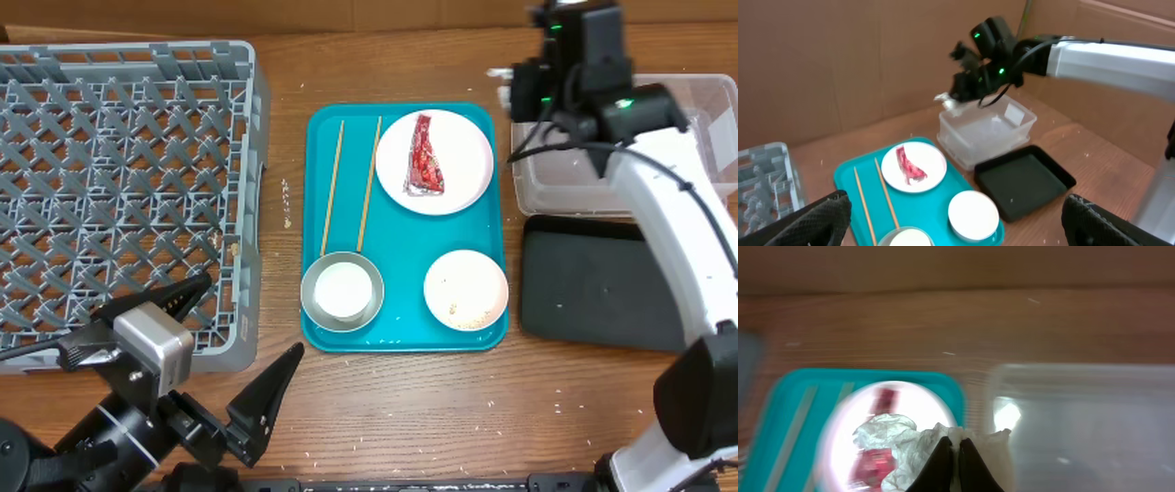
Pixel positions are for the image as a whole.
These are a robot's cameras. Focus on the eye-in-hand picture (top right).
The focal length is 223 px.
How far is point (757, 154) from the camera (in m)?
0.52
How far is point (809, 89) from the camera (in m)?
0.61
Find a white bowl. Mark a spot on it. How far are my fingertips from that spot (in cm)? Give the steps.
Where the fingertips would meet: at (954, 202), depth ≈ 9.5 cm
White bowl: at (973, 215), depth ≈ 53.8 cm
Ahead = object depth − fingertip depth = 53.8 − 9.5 = 44.3 cm
Right of the fingertips ≈ 4.0 cm
Down from the fingertips ≈ 19.0 cm
Total distance = √(ahead² + right² + down²) = √(44.3² + 4.0² + 19.0²) = 48.4 cm
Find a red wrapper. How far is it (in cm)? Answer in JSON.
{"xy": [909, 164], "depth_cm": 64.4}
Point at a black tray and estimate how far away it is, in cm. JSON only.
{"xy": [1025, 181], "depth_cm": 67.6}
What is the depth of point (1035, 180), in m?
0.68
